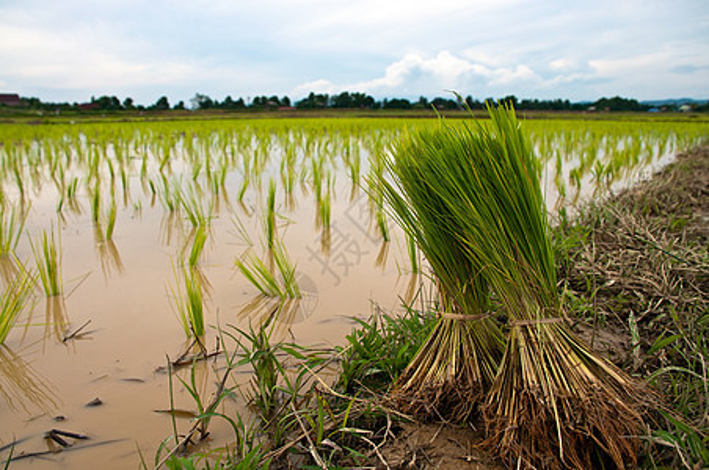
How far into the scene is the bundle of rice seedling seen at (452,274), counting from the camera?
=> around 916 mm
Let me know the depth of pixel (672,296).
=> around 1202 mm
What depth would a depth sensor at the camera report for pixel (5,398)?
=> around 1044 mm
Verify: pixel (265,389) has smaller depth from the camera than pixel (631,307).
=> yep
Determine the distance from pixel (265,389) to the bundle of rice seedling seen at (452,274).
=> around 381 mm
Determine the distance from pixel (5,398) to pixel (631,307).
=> around 1265 mm
